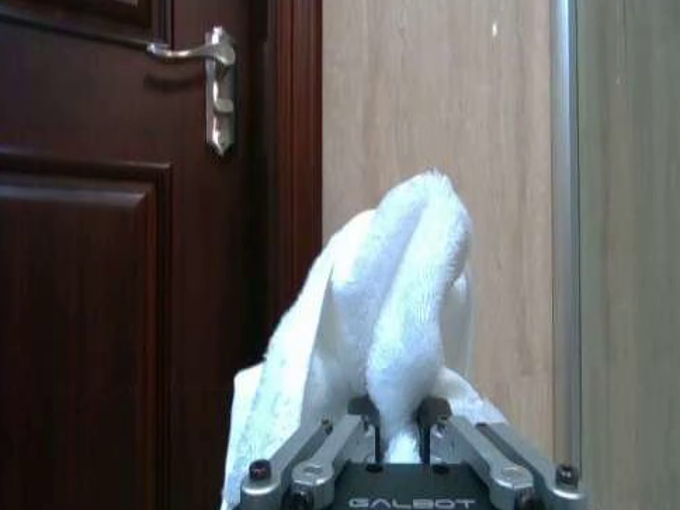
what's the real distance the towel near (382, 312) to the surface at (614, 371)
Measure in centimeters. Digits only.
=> 91.0
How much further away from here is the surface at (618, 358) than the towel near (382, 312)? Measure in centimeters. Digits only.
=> 71.1
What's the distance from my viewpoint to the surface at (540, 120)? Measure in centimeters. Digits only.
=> 85.6
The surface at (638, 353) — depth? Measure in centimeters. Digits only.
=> 96.1
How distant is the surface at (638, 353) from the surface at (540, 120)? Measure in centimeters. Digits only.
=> 46.1
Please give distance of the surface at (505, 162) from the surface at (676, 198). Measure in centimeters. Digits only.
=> 55.9
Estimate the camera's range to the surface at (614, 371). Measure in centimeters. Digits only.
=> 91.5
